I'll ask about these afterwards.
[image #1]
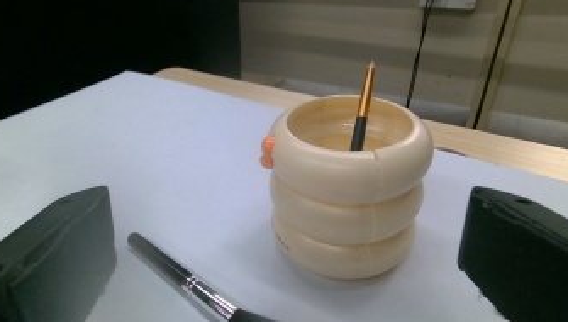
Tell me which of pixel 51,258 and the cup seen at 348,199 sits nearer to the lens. pixel 51,258
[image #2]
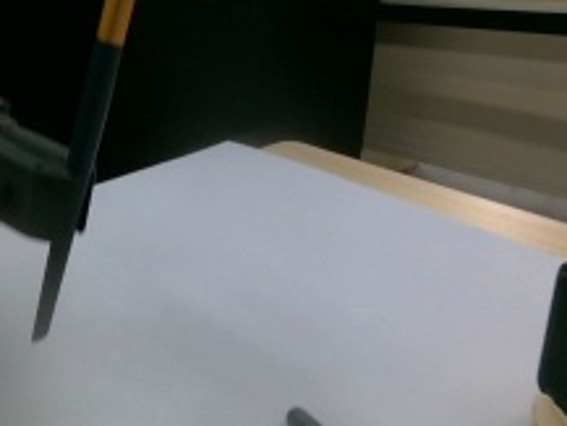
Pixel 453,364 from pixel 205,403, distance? 14.6 centimeters
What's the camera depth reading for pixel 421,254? 45.5 centimeters
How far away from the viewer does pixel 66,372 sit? 32.8 centimeters
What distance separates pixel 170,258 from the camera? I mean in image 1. 26.0 centimeters
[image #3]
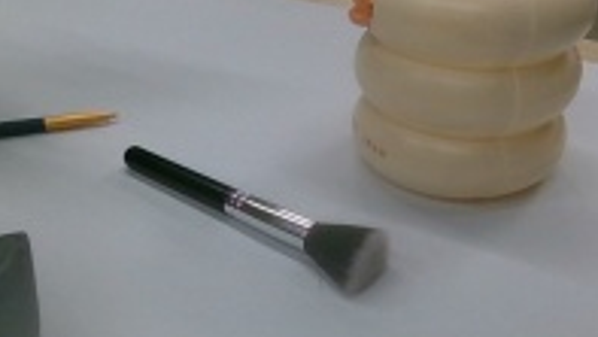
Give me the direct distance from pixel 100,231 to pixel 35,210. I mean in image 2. 35.0 centimeters
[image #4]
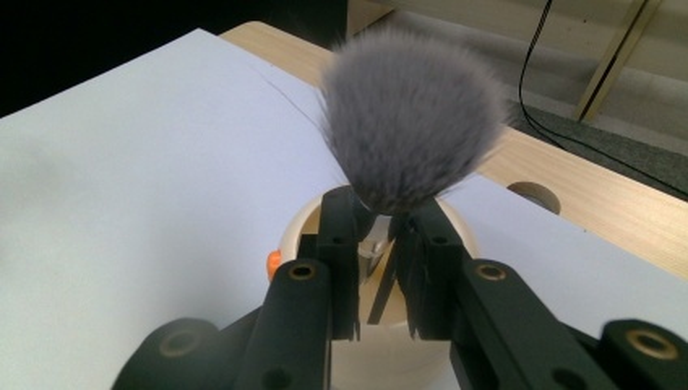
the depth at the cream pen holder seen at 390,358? 14.5 centimeters
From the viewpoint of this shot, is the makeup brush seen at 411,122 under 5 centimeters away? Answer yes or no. no
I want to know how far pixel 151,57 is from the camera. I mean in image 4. 51.4 centimeters
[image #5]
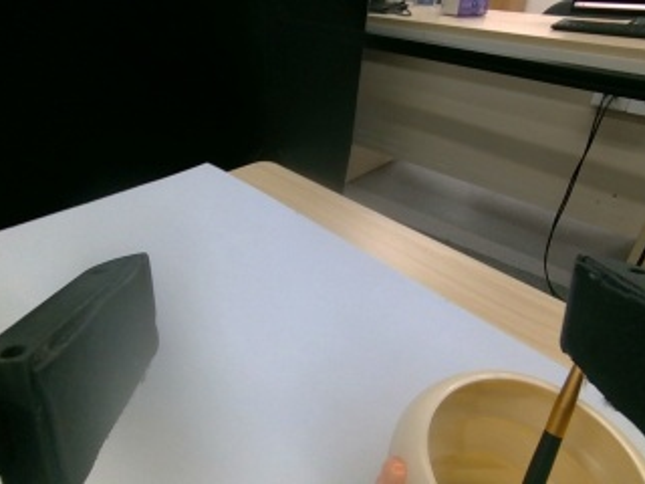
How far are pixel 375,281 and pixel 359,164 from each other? 171.7 centimeters
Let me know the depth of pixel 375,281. 40.7 centimeters
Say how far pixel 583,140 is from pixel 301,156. 80.3 centimeters
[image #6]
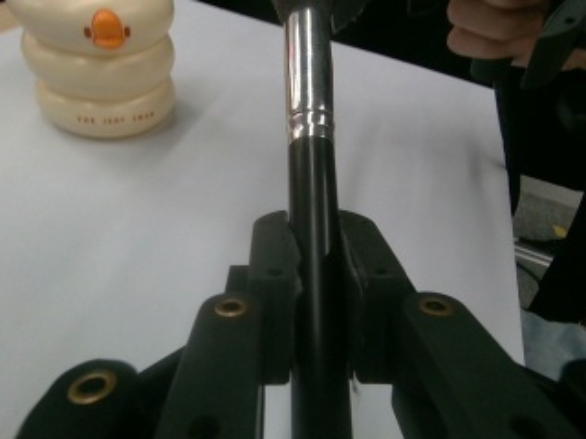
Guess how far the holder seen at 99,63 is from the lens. 24.8 centimeters
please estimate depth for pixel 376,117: 39.0 centimeters
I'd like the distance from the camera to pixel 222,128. 32.9 centimeters
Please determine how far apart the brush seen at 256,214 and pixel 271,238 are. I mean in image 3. 1.2 centimeters
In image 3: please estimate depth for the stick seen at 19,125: 36.5 centimeters
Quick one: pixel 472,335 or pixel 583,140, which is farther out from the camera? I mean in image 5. pixel 583,140
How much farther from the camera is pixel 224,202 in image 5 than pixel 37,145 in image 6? 25.2 centimeters
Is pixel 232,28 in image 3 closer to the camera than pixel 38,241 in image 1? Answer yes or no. no
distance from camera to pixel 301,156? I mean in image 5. 130.6 centimeters
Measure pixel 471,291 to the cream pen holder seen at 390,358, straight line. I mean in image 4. 9.3 centimeters
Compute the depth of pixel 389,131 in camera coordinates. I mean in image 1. 25.2 centimeters
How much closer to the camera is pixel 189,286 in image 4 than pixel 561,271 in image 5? 121.5 centimeters
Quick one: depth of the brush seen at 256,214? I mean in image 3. 28.3 centimeters
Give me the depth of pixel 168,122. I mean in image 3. 37.7 centimeters
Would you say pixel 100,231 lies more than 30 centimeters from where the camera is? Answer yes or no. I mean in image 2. yes
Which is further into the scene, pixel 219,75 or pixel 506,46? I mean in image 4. pixel 506,46
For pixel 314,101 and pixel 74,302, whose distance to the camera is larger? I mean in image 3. pixel 314,101
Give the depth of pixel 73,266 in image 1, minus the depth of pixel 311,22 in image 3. -44.9 centimeters
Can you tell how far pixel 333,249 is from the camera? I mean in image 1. 23.4 centimeters
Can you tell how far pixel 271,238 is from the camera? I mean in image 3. 28.3 centimeters
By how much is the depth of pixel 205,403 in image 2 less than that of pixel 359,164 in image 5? 176.4 centimeters
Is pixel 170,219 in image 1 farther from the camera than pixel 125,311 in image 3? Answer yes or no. yes
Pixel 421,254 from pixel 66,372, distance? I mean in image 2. 27.7 centimeters
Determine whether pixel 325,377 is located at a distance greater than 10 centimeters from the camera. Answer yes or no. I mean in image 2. yes
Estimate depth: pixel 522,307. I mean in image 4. 6.0 centimeters
